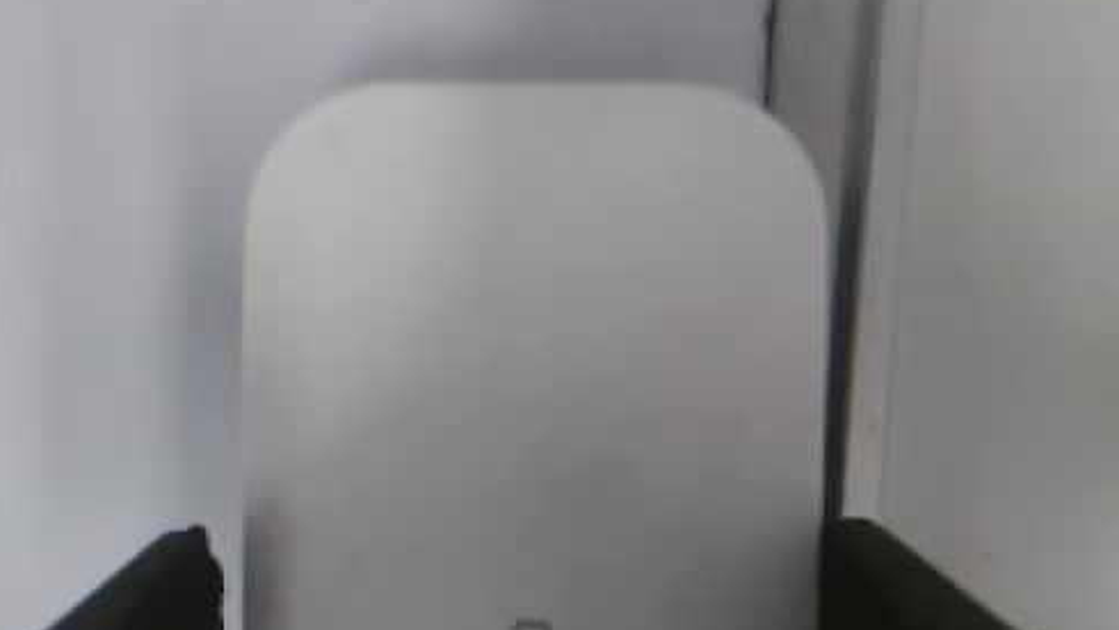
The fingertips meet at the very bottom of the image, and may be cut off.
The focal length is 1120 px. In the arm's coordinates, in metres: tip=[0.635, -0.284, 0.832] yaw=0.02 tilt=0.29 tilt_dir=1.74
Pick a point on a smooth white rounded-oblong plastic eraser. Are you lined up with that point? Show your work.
Smooth white rounded-oblong plastic eraser: pixel (537, 546)
Where the gripper would land: (510, 599)
Offset right in the image: about 0.003 m
Offset up in the image: about 0.008 m
Image right, in the arm's axes = (cos(yaw), sin(yaw)) = (cos(0.02), sin(0.02)) = (1.000, 0.020)
Image up, in the arm's axes = (-sin(yaw), cos(yaw)) = (-0.020, 1.000)
Move = offset right * image right + offset up * image up = 0.003 * (1.000, 0.020) + 0.008 * (-0.020, 1.000) = (0.003, 0.008) m
Target = tip + move = (0.635, -0.284) + (0.003, 0.008) = (0.638, -0.276) m
Length of the move = sqrt(0.003^2 + 0.008^2) = 0.009 m
Lined up (within 0.02 m)? 0.009 < 0.02, so yes
